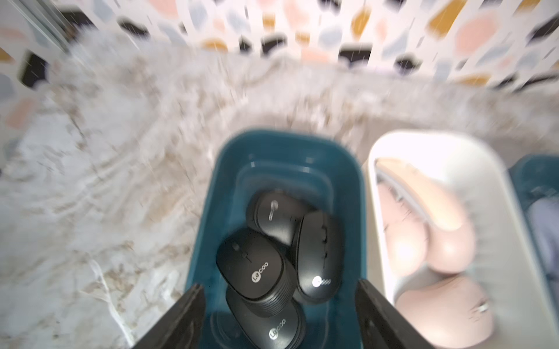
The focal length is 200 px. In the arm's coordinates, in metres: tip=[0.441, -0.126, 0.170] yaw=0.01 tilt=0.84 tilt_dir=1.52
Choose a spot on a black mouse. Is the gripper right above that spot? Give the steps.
Black mouse: at (257, 270)
Going straight down, the gripper lands at: (268, 277)
Offset right in the picture ≈ -0.011 m
Offset up in the picture ≈ 0.006 m
Picture right, in the arm's axes = (cos(yaw), sin(yaw)) = (cos(0.01), sin(0.01)) = (1.000, 0.010)
Picture up, in the arm's axes = (-sin(yaw), cos(yaw)) = (-0.010, 1.000)
Move = offset right · picture right + offset up · picture up = -0.011 · (1.000, 0.010) + 0.006 · (-0.010, 1.000) = (-0.011, 0.006) m
Target = tip + move = (0.441, -0.126) + (-0.011, 0.006) = (0.430, -0.120) m
Distance to move = √((-0.011)² + 0.006²) = 0.013 m
Lined up (within 0.02 m)? 0.013 < 0.02, so yes
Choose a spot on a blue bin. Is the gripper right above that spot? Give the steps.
Blue bin: at (303, 165)
Going straight down, the gripper lands at: (268, 277)
Offset right in the picture ≈ 0.048 m
Offset up in the picture ≈ 0.130 m
Picture right, in the arm's axes = (cos(yaw), sin(yaw)) = (cos(0.01), sin(0.01)) = (1.000, 0.010)
Picture up, in the arm's axes = (-sin(yaw), cos(yaw)) = (-0.010, 1.000)
Move = offset right · picture right + offset up · picture up = 0.048 · (1.000, 0.010) + 0.130 · (-0.010, 1.000) = (0.047, 0.130) m
Target = tip + move = (0.441, -0.126) + (0.047, 0.130) = (0.488, 0.004) m
Distance to move = √(0.047² + 0.130²) = 0.138 m
Lined up (within 0.02 m)? 0.138 ≥ 0.02, so no
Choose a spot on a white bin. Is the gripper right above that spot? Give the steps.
White bin: at (453, 158)
Going straight down, the gripper lands at: (268, 277)
Offset right in the picture ≈ 0.233 m
Offset up in the picture ≈ 0.129 m
Picture right, in the arm's axes = (cos(yaw), sin(yaw)) = (cos(0.01), sin(0.01)) = (1.000, 0.010)
Picture up, in the arm's axes = (-sin(yaw), cos(yaw)) = (-0.010, 1.000)
Move = offset right · picture right + offset up · picture up = 0.233 · (1.000, 0.010) + 0.129 · (-0.010, 1.000) = (0.232, 0.131) m
Target = tip + move = (0.441, -0.126) + (0.232, 0.131) = (0.673, 0.005) m
Distance to move = √(0.232² + 0.131²) = 0.266 m
Lined up (within 0.02 m)? 0.266 ≥ 0.02, so no
